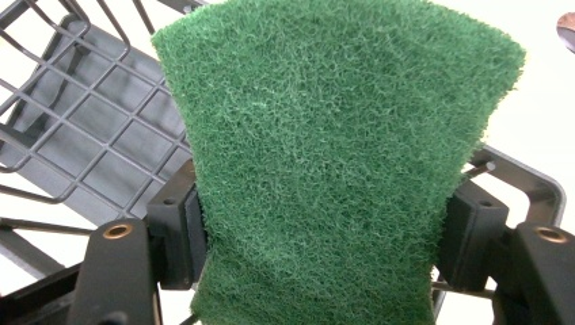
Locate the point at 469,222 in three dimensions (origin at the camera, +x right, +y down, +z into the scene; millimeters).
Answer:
(41, 13, 65)

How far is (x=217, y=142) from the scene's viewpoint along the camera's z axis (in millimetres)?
69

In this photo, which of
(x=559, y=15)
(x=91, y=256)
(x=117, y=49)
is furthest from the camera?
(x=559, y=15)

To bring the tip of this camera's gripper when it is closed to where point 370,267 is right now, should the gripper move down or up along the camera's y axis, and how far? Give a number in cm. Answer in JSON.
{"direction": "down", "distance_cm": 1.7}

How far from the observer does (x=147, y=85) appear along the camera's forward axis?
16.8 centimetres

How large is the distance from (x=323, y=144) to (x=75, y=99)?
0.165 meters

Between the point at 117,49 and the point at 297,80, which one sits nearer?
the point at 297,80

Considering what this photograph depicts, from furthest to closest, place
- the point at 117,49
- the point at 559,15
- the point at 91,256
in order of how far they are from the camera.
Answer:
the point at 559,15
the point at 117,49
the point at 91,256

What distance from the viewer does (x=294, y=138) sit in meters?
0.065

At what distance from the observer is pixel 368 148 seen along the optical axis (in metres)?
0.063

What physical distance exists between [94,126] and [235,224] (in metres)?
0.140

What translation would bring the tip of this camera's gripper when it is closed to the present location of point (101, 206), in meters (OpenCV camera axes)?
(-0.114, 0.016, 0.053)

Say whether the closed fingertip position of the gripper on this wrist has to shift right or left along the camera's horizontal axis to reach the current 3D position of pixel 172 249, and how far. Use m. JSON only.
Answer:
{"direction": "left", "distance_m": 0.035}

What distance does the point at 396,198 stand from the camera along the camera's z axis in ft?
0.217

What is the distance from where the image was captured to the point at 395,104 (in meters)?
0.060

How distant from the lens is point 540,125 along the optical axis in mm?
213

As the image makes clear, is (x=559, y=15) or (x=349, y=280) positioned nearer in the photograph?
(x=349, y=280)

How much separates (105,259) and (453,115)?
74mm

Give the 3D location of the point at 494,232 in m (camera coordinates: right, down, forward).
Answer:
(0.047, 0.015, 0.065)

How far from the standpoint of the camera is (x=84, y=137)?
166 mm

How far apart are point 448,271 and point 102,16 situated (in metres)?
0.262

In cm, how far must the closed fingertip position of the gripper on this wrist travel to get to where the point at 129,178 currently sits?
11.0

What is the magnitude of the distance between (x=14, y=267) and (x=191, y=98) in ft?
0.571

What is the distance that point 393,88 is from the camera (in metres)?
0.059

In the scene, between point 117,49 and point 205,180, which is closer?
point 205,180

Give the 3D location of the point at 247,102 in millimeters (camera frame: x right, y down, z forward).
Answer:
(-8, -13, 64)
